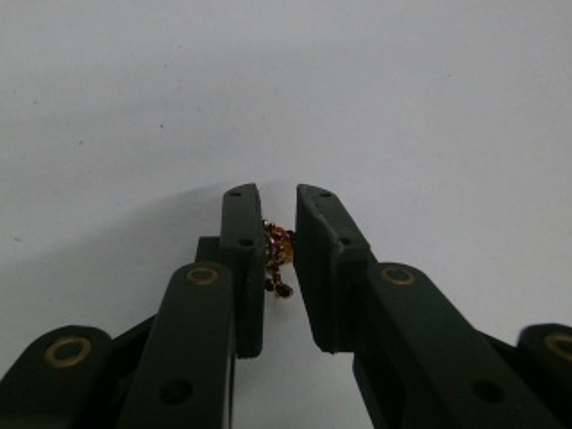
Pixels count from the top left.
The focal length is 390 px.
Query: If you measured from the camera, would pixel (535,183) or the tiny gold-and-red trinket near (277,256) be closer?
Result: The tiny gold-and-red trinket near (277,256).
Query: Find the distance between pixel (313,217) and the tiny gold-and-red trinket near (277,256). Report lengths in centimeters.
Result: 1.8 cm.
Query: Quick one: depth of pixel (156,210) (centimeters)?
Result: 11.4 cm.
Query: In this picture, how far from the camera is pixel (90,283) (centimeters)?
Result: 10.3 cm.
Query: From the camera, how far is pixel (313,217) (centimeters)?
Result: 9.2 cm.
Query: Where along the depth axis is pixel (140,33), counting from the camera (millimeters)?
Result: 124 mm.
